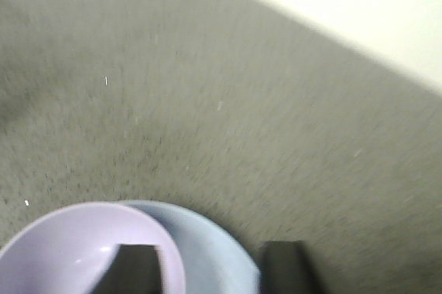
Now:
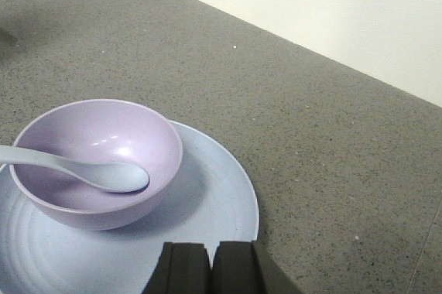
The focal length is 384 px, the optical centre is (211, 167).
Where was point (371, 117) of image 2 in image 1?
[434, 175]
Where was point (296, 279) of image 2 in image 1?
out of view
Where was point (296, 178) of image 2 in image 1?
hidden
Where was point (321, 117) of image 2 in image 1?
[369, 179]
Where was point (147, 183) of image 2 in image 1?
out of view
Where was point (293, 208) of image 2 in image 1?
out of view
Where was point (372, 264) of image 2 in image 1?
out of view
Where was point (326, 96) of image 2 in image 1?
[377, 143]
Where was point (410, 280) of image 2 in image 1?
out of view
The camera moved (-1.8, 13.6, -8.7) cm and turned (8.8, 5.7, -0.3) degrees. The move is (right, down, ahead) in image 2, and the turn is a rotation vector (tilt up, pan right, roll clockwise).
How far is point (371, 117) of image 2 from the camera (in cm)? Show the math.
In image 1: (434, 175)
Lens distortion: small
Without the rotation = (434, 175) rotated by (-8.8, -5.7, 0.3) degrees = (388, 234)
Parallax in y = 234 - 117 = 117 px
Pixels from centre = 234 - 167 = 67 px
Depth = (focal length · move down - pixels from centre · move ahead) / parallax = (384 · 13.6 - 67 · (-8.7)) / 117 = (5222.4 - (-582.9)) / 117 = 5805.3 / 117 = 49.6 cm
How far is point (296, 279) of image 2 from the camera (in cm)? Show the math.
In image 1: out of view, so can't triangulate
Depth by eye ≈ 31.9 cm
